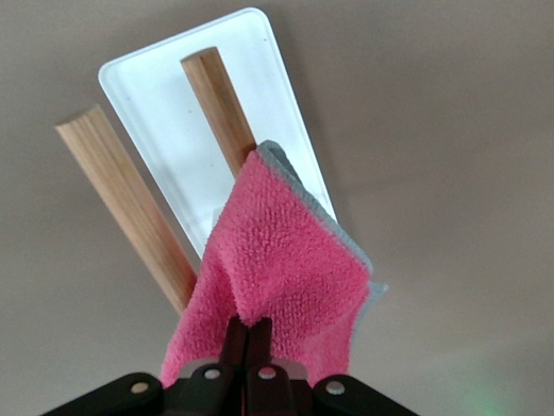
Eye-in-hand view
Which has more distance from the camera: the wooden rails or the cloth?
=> cloth
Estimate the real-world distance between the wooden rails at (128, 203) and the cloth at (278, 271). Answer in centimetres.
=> 6
